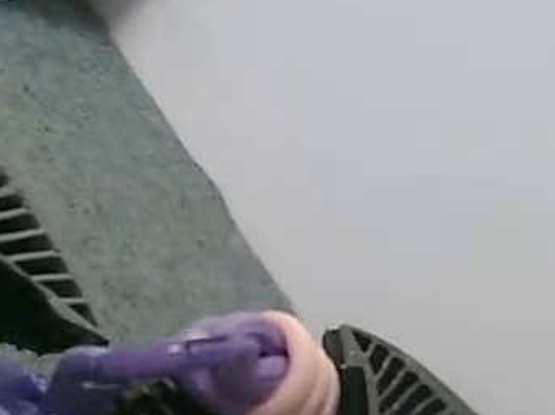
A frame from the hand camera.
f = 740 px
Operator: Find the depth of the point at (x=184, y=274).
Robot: Approximately 50.3 centimeters.
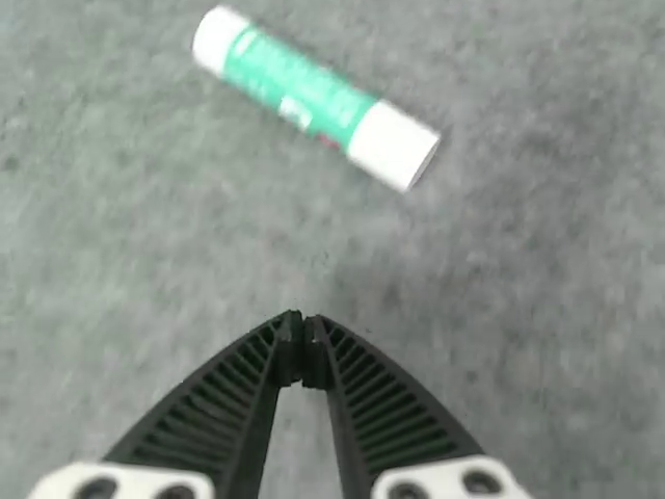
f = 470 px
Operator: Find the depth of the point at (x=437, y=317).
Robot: Approximately 14.9 centimeters.
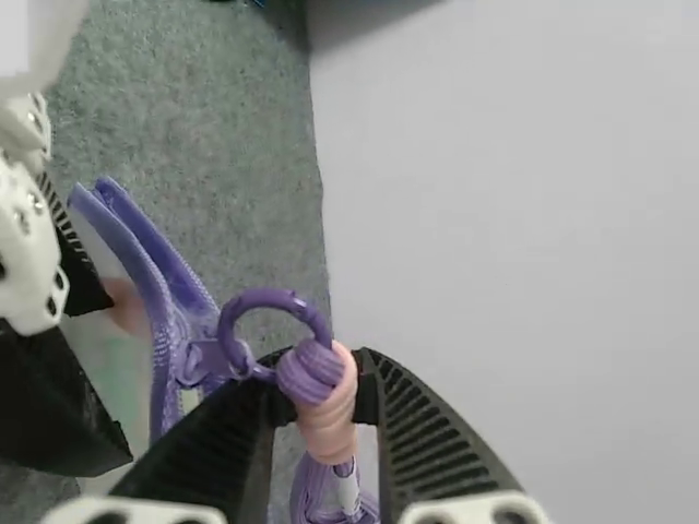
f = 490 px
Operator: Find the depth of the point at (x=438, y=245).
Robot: Approximately 48.4 centimeters.
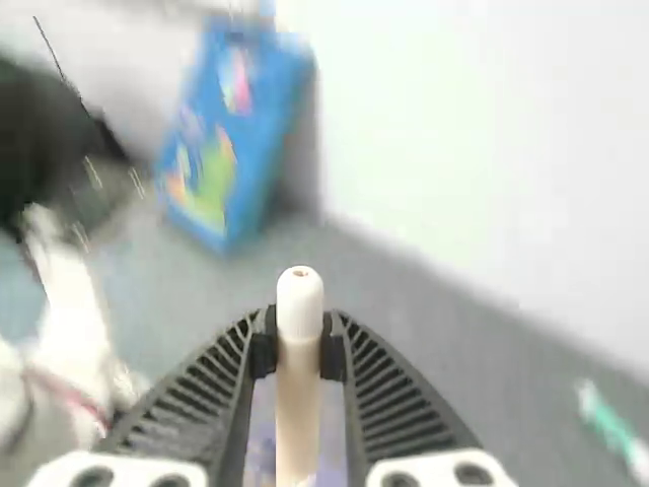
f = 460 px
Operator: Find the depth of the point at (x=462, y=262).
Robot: Approximately 55.6 centimeters.
